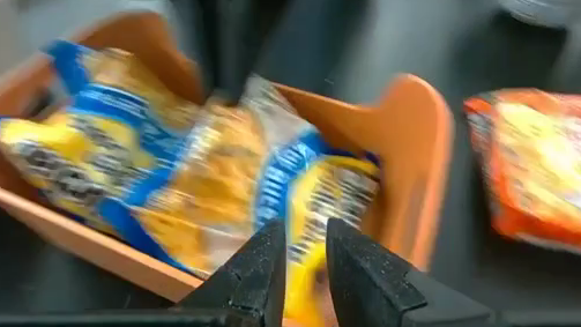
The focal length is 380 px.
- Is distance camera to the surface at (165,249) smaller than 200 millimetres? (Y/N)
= Y
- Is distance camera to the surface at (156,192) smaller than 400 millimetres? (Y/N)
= Y
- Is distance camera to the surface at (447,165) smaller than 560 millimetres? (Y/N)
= Y
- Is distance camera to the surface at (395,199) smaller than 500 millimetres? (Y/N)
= Y
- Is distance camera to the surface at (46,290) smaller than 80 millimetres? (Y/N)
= N
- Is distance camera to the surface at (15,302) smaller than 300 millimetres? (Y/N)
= Y
